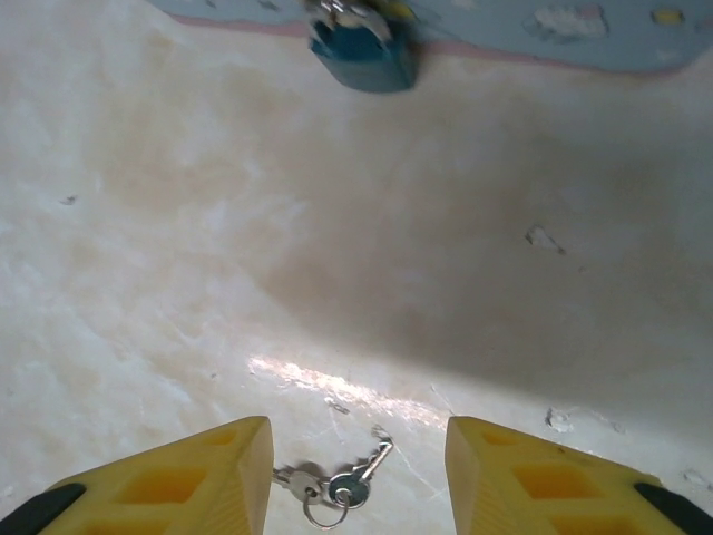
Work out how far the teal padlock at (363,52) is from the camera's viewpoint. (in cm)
Its depth is about 11.2 centimeters.
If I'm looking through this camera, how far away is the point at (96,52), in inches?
Depth: 6.6 inches.
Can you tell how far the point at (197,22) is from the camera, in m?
That's 0.153 meters.
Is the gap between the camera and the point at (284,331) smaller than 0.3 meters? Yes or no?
yes
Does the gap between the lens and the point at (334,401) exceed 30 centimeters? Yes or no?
no
